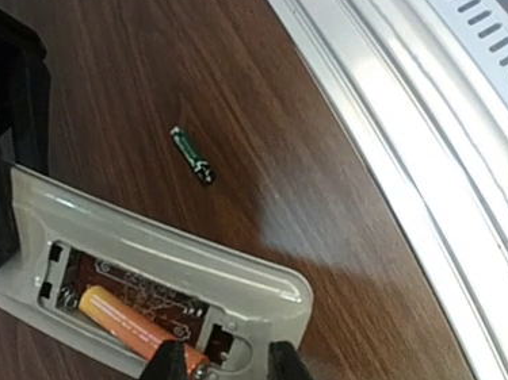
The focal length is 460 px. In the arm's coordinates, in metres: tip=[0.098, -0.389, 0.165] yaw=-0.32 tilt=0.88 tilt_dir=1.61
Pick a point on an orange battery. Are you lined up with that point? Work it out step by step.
Orange battery: at (133, 327)
Spot straight below the gripper: (259, 349)
Error right in the picture ≈ -0.034 m
Error up in the picture ≈ 0.004 m
Picture right, in the arm's axes = (cos(yaw), sin(yaw)) = (cos(-0.32), sin(-0.32)) = (0.949, -0.315)
Picture up, in the arm's axes = (-sin(yaw), cos(yaw)) = (0.315, 0.949)
Move = error right · picture right + error up · picture up = -0.034 · (0.949, -0.315) + 0.004 · (0.315, 0.949) = (-0.031, 0.015) m
Goal = tip + move = (0.098, -0.389) + (-0.031, 0.015) = (0.067, -0.374) m
Distance to move = √((-0.031)² + 0.015²) = 0.034 m
Lined up (within 0.02 m)? 0.034 ≥ 0.02, so no
